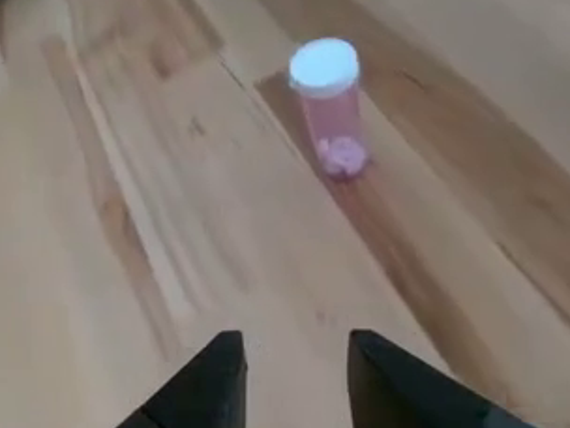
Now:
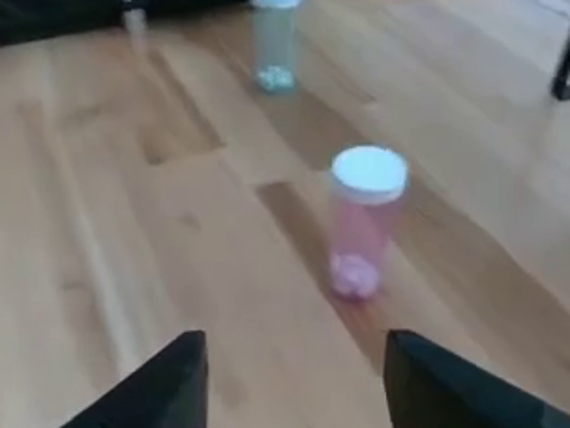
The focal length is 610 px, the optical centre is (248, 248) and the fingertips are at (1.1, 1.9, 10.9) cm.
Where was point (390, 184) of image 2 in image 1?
[345, 74]
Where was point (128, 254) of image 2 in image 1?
[151, 171]
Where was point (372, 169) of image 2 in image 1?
[327, 63]
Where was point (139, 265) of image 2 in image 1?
[161, 180]
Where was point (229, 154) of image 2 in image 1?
[229, 53]
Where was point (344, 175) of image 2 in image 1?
[301, 75]
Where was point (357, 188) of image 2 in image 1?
[314, 85]
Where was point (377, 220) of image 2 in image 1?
[350, 103]
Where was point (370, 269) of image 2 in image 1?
[356, 147]
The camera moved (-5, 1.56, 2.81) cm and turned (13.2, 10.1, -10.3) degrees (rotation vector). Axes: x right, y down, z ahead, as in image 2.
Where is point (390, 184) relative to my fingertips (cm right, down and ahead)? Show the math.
In image 1: (345, 74)
Lens distortion: small
With the camera's turn undone = (345, 74) rotated by (-13.2, -10.1, 10.3) degrees = (251, 230)
Parallax in x = 251 - 390 = -139 px
Pixels from centre = 251 - 248 = 3 px
Depth = (focal length * move right - pixels from centre * move ahead) / parallax = (610 * (-5) - 3 * 2.81) / (-139) = (-3050 - 8.43) / (-139) = -3058.43 / (-139) = 22.0 cm
Right of the camera = (x - centre x) * depth / focal length = (390 - 248) * 22.0 / 610 = 5.1 cm
Down from the camera = (y - centre y) * depth / focal length = (184 - 248) * 22.0 / 610 = -2.3 cm
Offset = (right, down, depth) - fingertips = (5.1, -2.3, 22.0) - (1.1, 1.9, 10.9) = (4.0, -4.2, 11.1) cm
Between the fingers? no
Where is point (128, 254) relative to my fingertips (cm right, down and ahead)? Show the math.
In image 1: (151, 171)
Lens distortion: small
With the camera's turn undone = (151, 171) rotated by (-13.2, -10.1, 10.3) degrees = (41, 285)
Parallax in x = 41 - 128 = -87 px
Pixels from centre = 41 - 248 = -207 px
Depth = (focal length * move right - pixels from centre * move ahead) / parallax = (610 * (-5) - (-207) * 2.81) / (-87) = (-3050 - (-581.67)) / (-87) = -2468.33 / (-87) = 28.4 cm
Right of the camera = (x - centre x) * depth / focal length = (128 - 248) * 28.4 / 610 = -5.6 cm
Down from the camera = (y - centre y) * depth / focal length = (254 - 248) * 28.4 / 610 = 0.3 cm
Offset = (right, down, depth) - fingertips = (-5.6, 0.3, 28.4) - (1.1, 1.9, 10.9) = (-6.7, -1.6, 17.5) cm
Between the fingers? no
